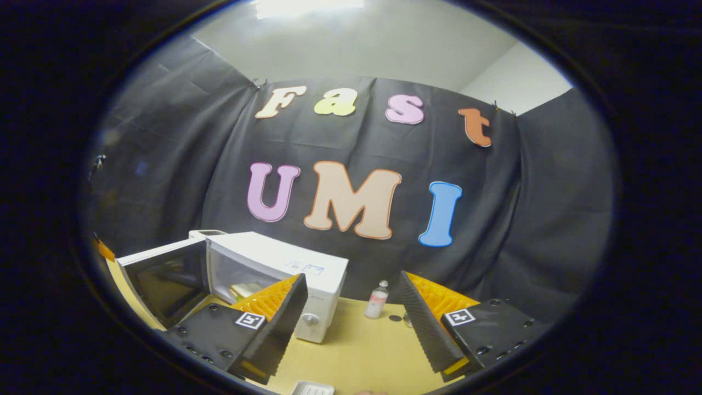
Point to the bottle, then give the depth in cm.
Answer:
[375,300], 53.2 cm

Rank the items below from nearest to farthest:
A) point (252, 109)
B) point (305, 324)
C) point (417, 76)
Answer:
point (305, 324) < point (252, 109) < point (417, 76)

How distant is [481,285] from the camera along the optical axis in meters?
0.612

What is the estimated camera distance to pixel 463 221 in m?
0.655

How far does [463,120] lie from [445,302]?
94.5 centimetres

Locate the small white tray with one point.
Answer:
[312,389]

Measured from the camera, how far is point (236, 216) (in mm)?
738

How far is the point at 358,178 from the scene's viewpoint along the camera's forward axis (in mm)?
710

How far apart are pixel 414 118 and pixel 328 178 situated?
51.8 centimetres

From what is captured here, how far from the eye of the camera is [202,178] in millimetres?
638

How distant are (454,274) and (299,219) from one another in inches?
29.97

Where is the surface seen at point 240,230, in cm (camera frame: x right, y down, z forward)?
(-55.7, 16.0, 73.6)

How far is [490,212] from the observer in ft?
2.040

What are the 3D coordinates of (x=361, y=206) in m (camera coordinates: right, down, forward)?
(0.035, 0.022, 0.698)

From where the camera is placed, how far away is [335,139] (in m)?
0.739

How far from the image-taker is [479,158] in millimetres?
651

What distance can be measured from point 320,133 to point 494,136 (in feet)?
2.994

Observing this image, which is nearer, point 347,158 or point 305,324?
point 305,324

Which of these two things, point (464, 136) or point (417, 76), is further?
point (417, 76)
